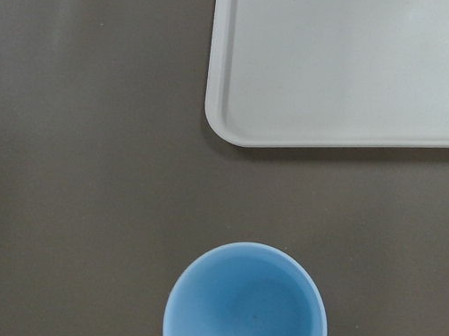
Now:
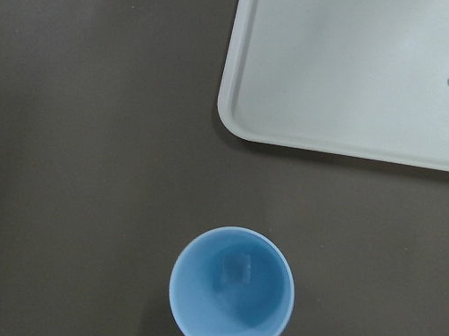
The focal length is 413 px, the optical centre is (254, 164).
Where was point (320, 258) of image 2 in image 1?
[351, 274]
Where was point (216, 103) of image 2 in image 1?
[204, 112]
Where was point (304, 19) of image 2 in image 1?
[291, 8]
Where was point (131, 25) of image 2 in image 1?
[101, 43]
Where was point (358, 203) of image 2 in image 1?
[387, 202]
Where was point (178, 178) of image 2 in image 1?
[169, 203]
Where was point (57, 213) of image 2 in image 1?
[32, 264]
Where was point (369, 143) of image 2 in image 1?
[387, 130]
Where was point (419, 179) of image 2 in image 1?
out of view
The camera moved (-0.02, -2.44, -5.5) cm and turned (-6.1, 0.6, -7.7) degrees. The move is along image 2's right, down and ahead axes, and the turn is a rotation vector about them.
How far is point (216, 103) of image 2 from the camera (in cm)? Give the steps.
Match in image 1: (204, 112)
Lens distortion: small
With the camera's turn undone = (204, 112) rotated by (6.1, -0.6, 7.7) degrees = (209, 60)
Shift in y = 60 − 103 = -43 px
Pixels from centre = 60 − 164 = -104 px
Depth = (focal length × move down − pixels from centre × move ahead) ÷ shift = (413 × (-2.44) − (-104) × (-5.5)) ÷ (-43) = (-1007.72 − 572) ÷ (-43) = -1579.72 ÷ (-43) = 36.7 cm
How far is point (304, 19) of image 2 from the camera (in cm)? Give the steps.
Match in image 1: (291, 8)
Lens distortion: small
With the camera's turn undone = (291, 8) rotated by (6.1, -0.6, 7.7) degrees = (313, -38)
Shift in y = -38 − 19 = -57 px
Pixels from centre = -38 − 164 = -202 px
Depth = (focal length × move down − pixels from centre × move ahead) ÷ shift = (413 × (-2.44) − (-202) × (-5.5)) ÷ (-57) = (-1007.72 − 1111) ÷ (-57) = -2118.72 ÷ (-57) = 37.2 cm
